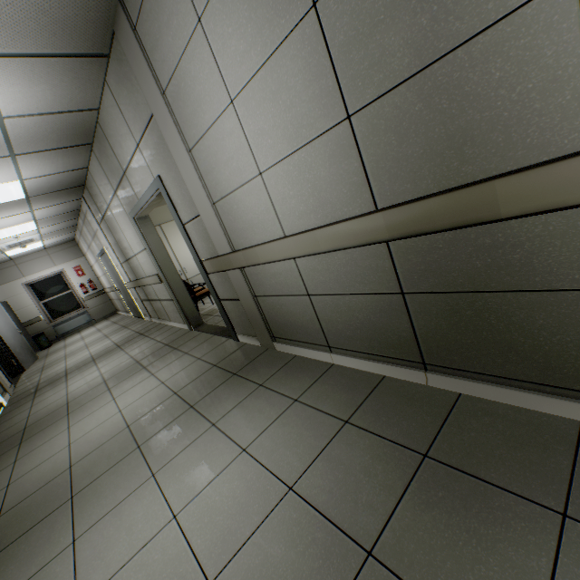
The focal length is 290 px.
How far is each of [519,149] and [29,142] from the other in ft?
16.8

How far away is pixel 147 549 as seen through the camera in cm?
152

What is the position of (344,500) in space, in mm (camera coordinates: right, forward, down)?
(258, 1364, 991)

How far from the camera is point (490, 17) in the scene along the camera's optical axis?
950mm

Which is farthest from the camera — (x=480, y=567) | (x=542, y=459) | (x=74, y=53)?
(x=74, y=53)

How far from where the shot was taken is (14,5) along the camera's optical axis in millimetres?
2020

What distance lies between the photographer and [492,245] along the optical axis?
1.24 metres

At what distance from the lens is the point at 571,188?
0.97 metres

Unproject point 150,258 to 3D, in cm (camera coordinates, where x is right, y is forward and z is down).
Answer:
(-243, 507, -55)

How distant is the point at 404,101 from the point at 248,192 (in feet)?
4.32

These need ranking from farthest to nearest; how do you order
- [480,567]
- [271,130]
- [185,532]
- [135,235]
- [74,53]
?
1. [135,235]
2. [74,53]
3. [271,130]
4. [185,532]
5. [480,567]

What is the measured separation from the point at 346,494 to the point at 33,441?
12.6 feet

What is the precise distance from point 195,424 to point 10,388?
6236 mm

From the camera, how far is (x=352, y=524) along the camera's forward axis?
4.13 ft

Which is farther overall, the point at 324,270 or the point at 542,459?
the point at 324,270

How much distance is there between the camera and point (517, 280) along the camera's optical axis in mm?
1239

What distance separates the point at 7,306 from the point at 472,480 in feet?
45.2

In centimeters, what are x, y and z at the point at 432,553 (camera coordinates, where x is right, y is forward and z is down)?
(52, 107, 97)

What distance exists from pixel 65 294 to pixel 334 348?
12.8 metres

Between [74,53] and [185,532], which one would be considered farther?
[74,53]

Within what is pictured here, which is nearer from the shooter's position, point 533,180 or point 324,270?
point 533,180

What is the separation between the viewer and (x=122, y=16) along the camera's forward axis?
7.72 ft

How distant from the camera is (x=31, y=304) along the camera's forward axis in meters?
10.6
